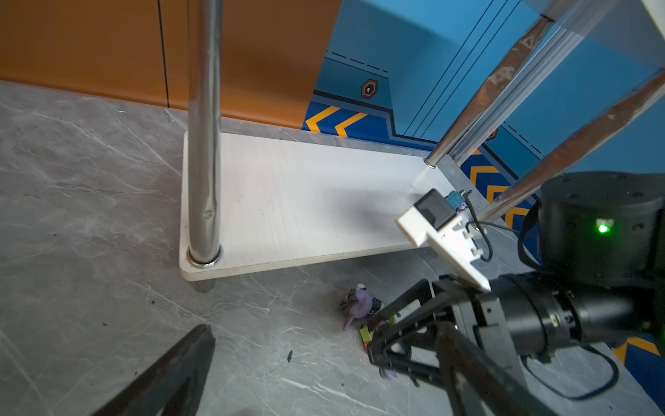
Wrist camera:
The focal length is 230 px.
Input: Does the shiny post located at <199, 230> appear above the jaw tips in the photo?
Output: yes
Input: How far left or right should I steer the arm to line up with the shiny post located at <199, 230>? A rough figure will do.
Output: 95 millimeters left
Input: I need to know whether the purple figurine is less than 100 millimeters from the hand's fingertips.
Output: no
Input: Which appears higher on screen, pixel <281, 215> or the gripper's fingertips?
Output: pixel <281, 215>
